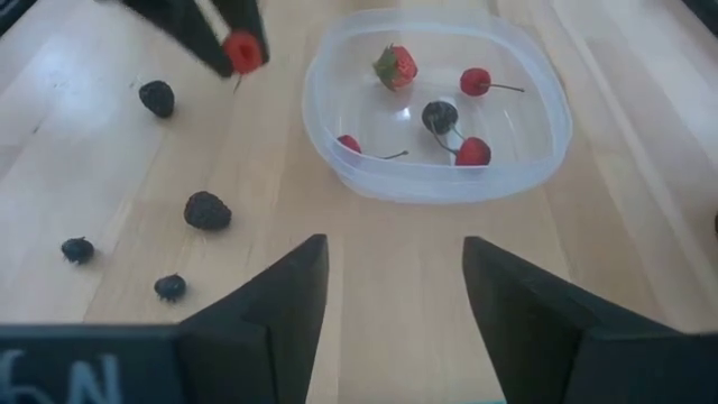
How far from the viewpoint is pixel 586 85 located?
32.5 cm

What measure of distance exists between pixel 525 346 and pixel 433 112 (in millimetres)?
214

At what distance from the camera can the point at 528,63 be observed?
0.270m

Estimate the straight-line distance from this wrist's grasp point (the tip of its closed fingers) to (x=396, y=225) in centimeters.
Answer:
12.9

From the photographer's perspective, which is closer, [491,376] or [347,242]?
[491,376]

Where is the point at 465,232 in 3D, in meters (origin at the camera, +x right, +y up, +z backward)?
(0.068, -0.020, -0.236)

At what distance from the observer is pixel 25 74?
308 mm

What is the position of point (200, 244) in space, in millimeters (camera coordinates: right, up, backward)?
(-97, -26, -222)

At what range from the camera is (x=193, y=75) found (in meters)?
0.315

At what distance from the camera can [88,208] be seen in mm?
234

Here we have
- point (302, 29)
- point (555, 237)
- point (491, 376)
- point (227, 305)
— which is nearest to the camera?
point (227, 305)

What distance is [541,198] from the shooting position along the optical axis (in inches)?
9.94

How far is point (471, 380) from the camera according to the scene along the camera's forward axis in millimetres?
183

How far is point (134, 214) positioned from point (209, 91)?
0.125 metres

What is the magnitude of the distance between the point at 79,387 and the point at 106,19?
1.450 feet

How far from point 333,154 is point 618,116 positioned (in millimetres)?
253

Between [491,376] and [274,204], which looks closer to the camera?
[491,376]

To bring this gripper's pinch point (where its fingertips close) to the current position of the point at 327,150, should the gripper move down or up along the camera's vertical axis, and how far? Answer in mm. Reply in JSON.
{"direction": "up", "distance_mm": 49}

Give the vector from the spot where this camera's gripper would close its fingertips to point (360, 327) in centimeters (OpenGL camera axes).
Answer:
(-1.0, -4.9, -8.8)

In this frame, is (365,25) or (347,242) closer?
(347,242)

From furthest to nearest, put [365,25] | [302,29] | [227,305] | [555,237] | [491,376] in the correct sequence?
1. [302,29]
2. [365,25]
3. [555,237]
4. [491,376]
5. [227,305]

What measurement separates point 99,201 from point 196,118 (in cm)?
9.2

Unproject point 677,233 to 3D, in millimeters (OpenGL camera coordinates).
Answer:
(211, -21, -240)

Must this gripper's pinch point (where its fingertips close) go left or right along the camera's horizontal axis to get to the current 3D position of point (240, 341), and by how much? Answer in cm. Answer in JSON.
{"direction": "left", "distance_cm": 2.6}

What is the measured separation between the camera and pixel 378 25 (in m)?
0.290

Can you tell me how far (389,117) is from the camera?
289mm

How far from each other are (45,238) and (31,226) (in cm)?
1.5
